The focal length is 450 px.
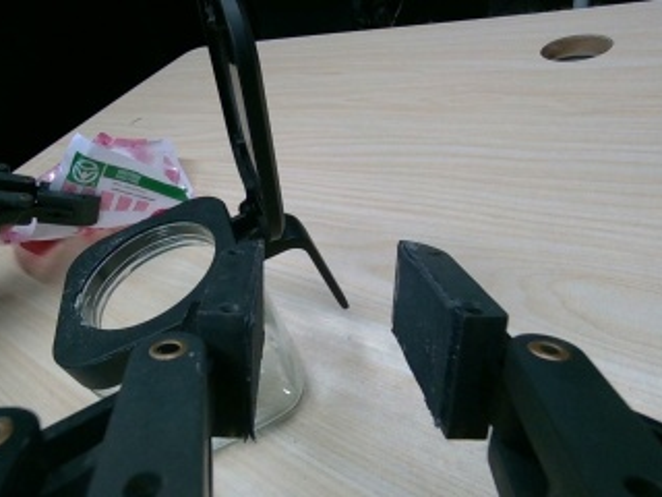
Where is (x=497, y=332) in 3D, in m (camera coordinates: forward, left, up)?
(0.074, -0.026, -0.013)

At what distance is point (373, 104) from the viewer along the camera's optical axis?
1.304 ft

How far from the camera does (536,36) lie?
41.3cm

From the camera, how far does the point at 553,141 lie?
11.67 inches

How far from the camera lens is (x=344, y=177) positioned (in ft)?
1.067

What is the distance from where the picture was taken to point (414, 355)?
3.67 inches

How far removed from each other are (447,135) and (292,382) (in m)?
0.216

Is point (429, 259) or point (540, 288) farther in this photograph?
point (540, 288)

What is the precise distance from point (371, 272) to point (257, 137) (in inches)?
6.48

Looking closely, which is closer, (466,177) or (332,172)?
(466,177)

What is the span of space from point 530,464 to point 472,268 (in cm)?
17.5

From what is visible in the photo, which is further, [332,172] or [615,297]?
[332,172]

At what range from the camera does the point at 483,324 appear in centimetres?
7.4

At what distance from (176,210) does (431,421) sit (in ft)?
0.448

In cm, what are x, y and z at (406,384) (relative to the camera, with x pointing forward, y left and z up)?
(19.8, -3.2, -5.9)

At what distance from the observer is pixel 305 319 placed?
0.237 meters

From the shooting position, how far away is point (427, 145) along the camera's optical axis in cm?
32.8
